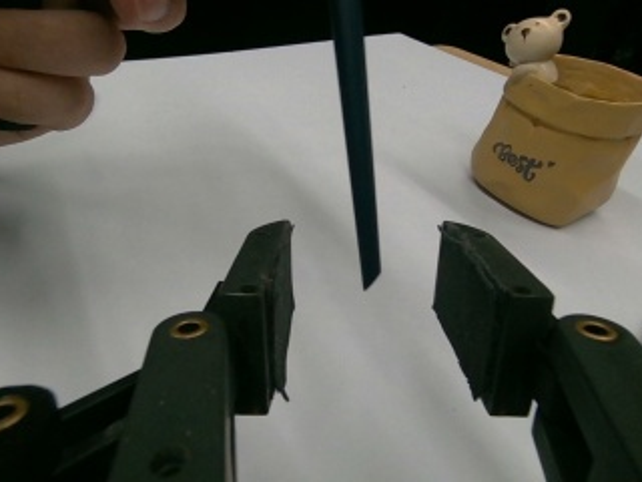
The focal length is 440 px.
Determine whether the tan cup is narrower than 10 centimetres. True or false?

True

